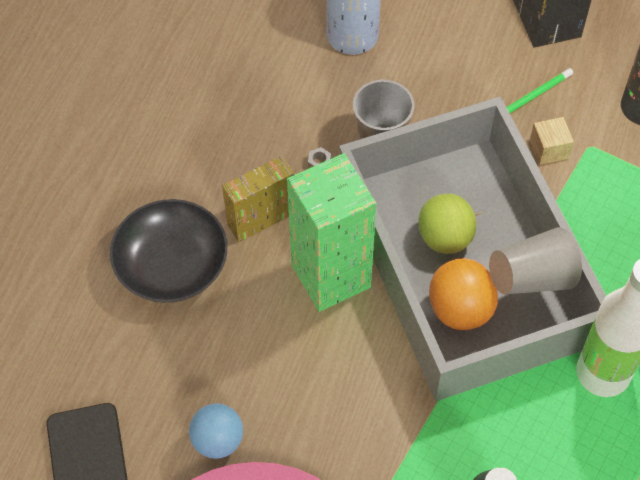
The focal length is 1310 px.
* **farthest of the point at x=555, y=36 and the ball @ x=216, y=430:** the point at x=555, y=36
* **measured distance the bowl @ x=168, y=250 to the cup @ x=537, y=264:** 0.42 m
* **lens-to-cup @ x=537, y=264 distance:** 1.37 m
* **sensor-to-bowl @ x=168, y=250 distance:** 1.50 m
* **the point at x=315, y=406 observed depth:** 1.41 m
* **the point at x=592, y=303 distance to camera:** 1.41 m
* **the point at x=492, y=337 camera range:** 1.45 m
